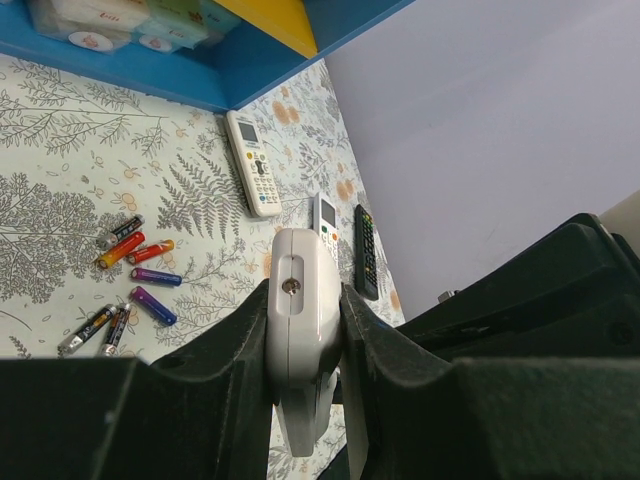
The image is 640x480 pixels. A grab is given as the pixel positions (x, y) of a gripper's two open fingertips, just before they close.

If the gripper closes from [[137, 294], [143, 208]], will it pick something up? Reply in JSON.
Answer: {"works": false, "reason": "blocked"}

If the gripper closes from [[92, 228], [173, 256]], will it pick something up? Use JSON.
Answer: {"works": true}

